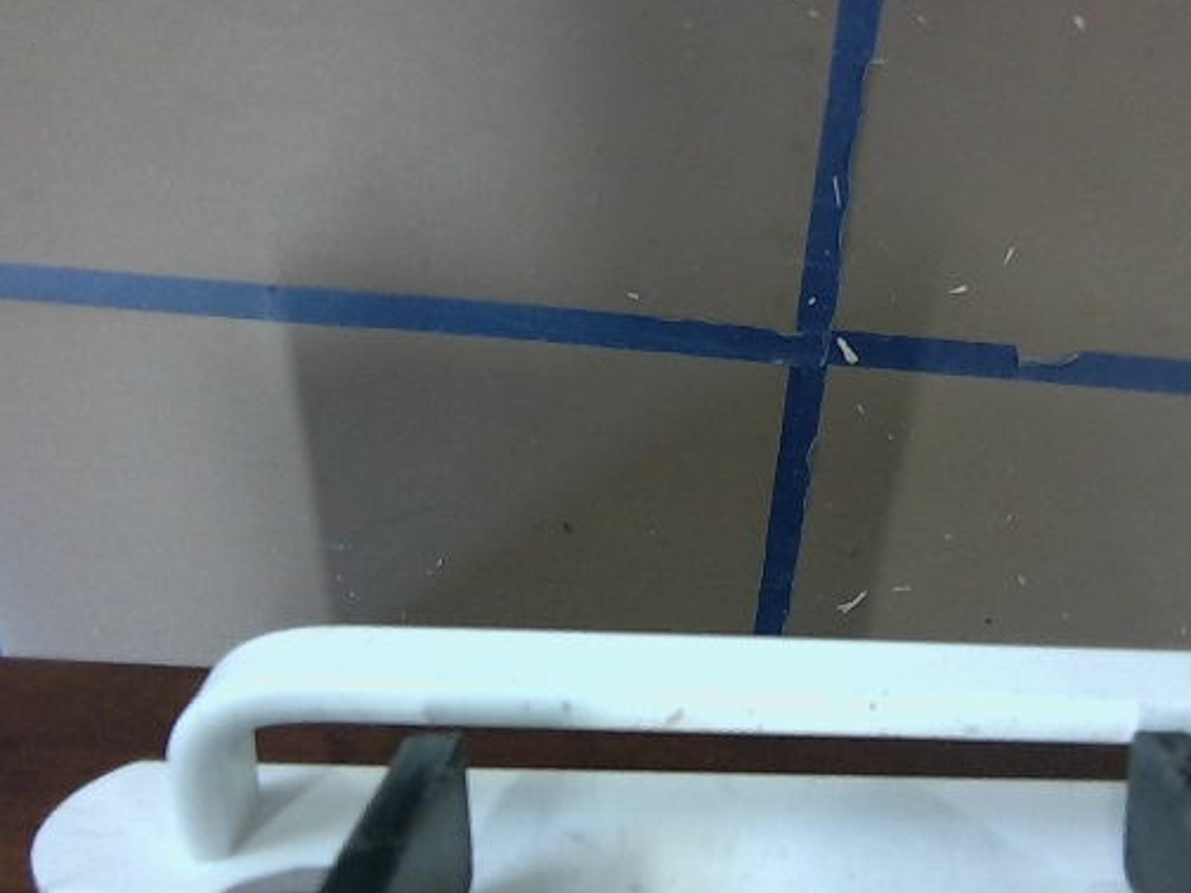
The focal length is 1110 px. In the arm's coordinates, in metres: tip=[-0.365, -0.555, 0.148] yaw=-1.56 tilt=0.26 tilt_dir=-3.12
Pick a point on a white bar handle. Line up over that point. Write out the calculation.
White bar handle: pixel (771, 676)
Where the gripper would land: (770, 368)
Gap right in the picture ≈ -0.004 m
Gap up in the picture ≈ 0.018 m, ignoring height (the point only appears below the landing spot because of the viewpoint)
Picture right, in the arm's axes = (cos(yaw), sin(yaw)) = (cos(-1.56), sin(-1.56)) = (0.011, -1.000)
Picture up, in the arm's axes = (-sin(yaw), cos(yaw)) = (1.000, 0.011)
Move = gap right × picture right + gap up × picture up = -0.004 × (0.011, -1.000) + 0.018 × (1.000, 0.011) = (0.018, 0.004) m
Goal = tip + move = (-0.365, -0.555) + (0.018, 0.004) = (-0.347, -0.551) m
Length of the move = √(0.018² + 0.004²) = 0.018 m
Lined up before the move (within 0.02 m)? 0.018 < 0.02, so yes
